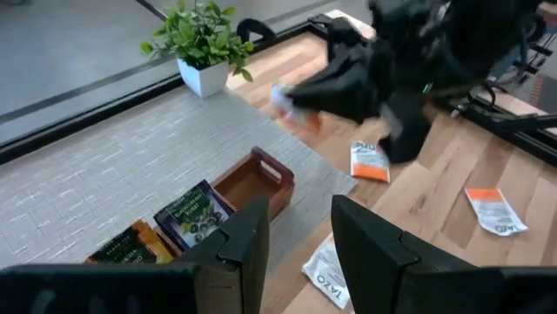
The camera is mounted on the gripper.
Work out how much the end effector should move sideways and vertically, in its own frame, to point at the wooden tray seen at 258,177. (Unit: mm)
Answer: 44 mm left, 109 mm down
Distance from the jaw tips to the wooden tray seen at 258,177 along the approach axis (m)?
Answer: 0.280 m
